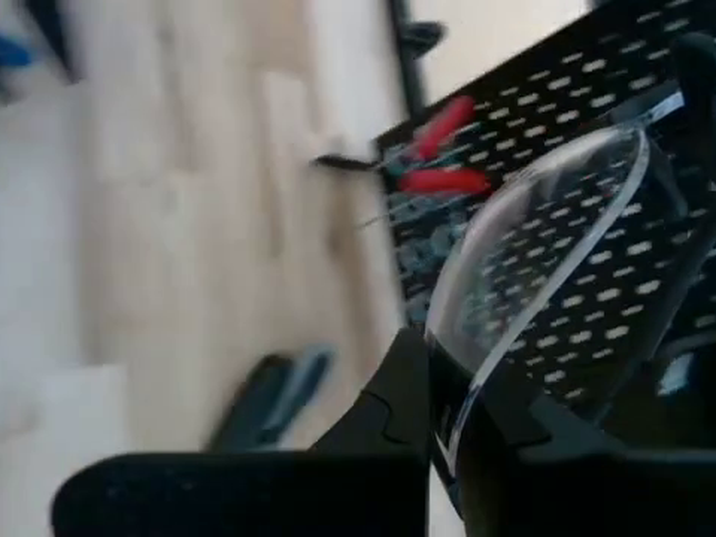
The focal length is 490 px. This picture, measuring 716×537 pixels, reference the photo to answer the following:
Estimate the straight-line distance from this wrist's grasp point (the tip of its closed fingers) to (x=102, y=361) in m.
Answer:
0.268

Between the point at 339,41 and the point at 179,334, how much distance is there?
0.351 m

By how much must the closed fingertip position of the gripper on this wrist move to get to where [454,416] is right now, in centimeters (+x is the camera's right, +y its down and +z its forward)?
(-0.1, 0.8, -2.1)

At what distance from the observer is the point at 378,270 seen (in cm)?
47.7

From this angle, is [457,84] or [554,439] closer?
[554,439]

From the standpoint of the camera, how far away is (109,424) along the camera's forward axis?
0.989ft

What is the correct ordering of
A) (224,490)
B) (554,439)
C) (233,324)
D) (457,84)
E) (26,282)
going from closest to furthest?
(224,490), (554,439), (26,282), (233,324), (457,84)

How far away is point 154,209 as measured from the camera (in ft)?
1.144

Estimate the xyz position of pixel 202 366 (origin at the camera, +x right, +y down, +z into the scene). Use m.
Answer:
(-0.108, 0.068, 0.345)

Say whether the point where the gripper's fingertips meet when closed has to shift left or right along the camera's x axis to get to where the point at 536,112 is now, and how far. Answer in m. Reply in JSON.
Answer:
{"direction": "right", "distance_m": 0.113}

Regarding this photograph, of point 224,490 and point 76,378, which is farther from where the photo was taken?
point 76,378

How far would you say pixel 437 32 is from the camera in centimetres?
57.9

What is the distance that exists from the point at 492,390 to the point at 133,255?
31.2 centimetres

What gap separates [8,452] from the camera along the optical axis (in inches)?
10.60

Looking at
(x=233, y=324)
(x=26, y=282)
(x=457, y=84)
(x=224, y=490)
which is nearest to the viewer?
(x=224, y=490)

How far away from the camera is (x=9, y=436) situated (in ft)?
0.889

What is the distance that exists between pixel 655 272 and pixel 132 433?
1.128ft

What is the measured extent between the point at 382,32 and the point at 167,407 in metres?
0.471

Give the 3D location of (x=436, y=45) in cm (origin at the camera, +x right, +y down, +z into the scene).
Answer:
(9.8, -27.7, 59.3)

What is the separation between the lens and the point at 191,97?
1.271ft

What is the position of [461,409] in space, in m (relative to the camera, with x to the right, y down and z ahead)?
(0.018, 0.025, 0.083)

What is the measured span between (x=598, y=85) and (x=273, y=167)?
26.2 centimetres

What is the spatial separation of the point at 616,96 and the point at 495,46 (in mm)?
511

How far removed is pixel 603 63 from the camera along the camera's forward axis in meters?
0.313

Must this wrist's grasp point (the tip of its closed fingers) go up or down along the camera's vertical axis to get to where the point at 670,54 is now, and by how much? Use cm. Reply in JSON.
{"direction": "up", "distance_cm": 15.3}

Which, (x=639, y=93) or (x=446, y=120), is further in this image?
(x=446, y=120)

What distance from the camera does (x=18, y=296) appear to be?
288 mm
